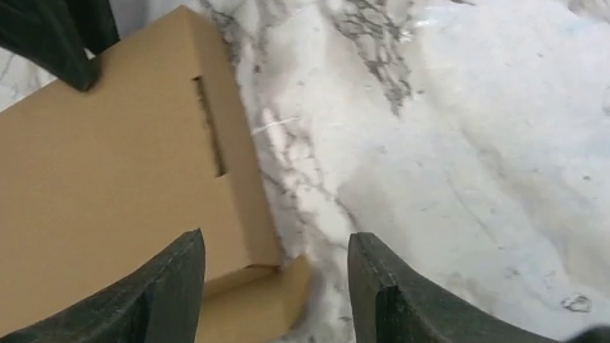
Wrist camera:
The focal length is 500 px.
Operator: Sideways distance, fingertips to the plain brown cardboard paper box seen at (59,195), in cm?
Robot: Roughly 11.0 centimetres left.
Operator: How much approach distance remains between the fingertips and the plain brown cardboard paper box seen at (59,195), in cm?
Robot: About 7.1 centimetres along the axis.
